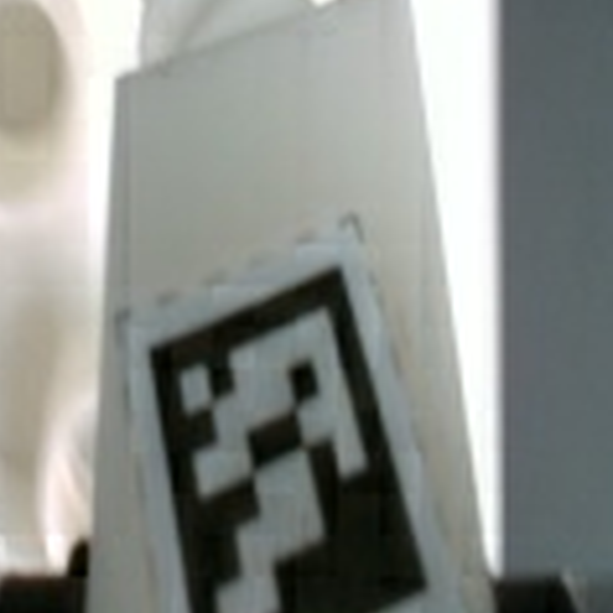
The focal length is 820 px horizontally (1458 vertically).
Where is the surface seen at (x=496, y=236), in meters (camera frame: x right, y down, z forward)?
(0.049, -0.011, 0.220)

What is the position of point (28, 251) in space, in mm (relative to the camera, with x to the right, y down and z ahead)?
(-63, -7, 181)

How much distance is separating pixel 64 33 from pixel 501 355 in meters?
0.125

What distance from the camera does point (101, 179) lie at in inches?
7.22

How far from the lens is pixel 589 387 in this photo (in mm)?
237

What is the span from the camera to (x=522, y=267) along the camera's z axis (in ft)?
0.734

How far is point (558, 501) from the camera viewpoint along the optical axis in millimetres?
244

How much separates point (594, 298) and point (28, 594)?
0.607 feet

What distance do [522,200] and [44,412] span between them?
4.90 inches

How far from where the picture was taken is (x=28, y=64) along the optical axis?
17.5 cm

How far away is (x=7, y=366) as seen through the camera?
7.27 inches

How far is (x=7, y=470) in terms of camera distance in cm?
18.3

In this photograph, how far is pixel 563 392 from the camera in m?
0.236

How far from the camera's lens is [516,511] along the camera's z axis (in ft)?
0.793

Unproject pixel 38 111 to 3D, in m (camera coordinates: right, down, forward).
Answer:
(-0.060, -0.024, 0.178)
